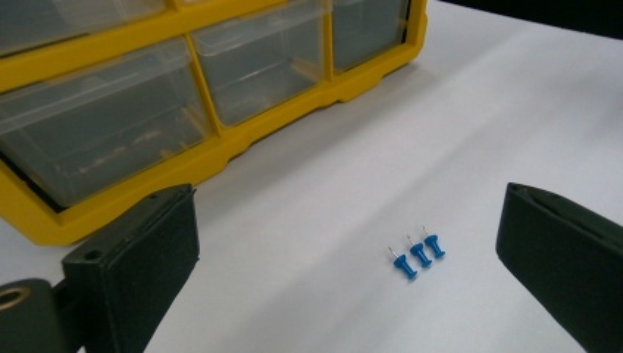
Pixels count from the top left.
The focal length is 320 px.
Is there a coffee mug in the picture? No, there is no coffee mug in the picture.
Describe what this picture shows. Three blue push pins lie in a row between two black gripper fingers, with a yellow-framed unit of clear drawers behind them.
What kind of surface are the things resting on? They are resting on a plain, whitish flat surface.
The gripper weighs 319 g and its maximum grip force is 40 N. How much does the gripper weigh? The gripper weighs 319 g.
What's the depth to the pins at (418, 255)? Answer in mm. 195 millimetres
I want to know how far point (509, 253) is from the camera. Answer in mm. 87 millimetres
